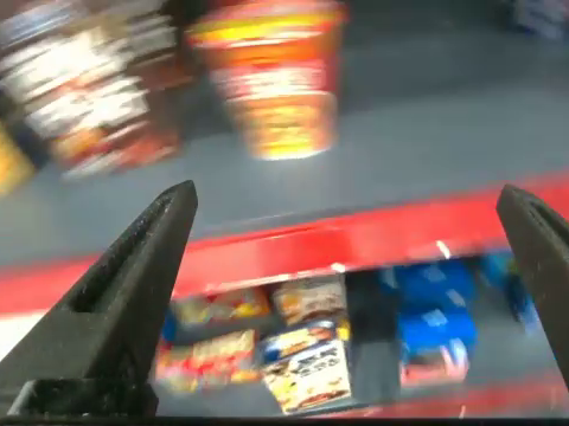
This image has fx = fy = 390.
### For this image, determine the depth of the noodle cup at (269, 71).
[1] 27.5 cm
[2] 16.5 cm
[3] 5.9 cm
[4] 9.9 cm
[1] 27.5 cm

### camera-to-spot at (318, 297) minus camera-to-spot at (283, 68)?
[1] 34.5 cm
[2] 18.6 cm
[1] 34.5 cm

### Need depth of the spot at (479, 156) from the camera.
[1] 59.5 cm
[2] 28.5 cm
[2] 28.5 cm

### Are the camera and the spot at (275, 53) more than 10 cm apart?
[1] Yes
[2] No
[1] Yes

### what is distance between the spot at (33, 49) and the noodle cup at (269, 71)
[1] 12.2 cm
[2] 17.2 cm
[2] 17.2 cm

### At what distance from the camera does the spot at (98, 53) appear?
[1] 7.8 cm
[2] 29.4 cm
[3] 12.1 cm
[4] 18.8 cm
[2] 29.4 cm

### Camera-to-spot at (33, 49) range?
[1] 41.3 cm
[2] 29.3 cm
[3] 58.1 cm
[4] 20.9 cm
[2] 29.3 cm

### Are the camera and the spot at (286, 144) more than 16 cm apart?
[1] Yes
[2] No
[1] Yes

